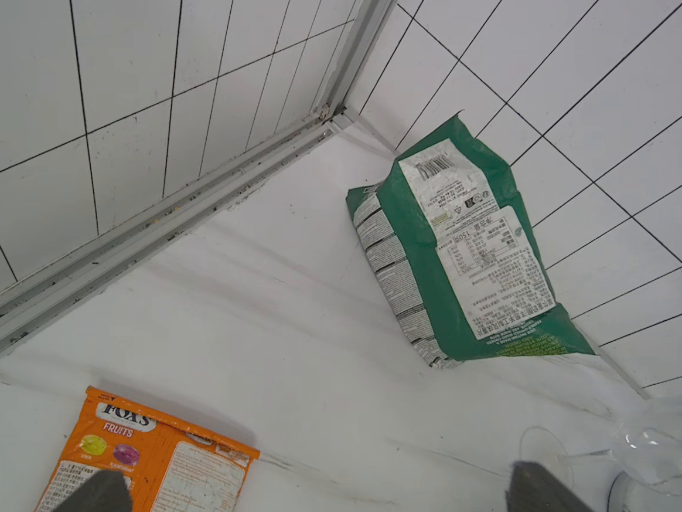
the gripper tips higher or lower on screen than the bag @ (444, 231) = lower
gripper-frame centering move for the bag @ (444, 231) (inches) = right: 5.4, then down: 2.4
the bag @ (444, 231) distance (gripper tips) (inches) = 12.7
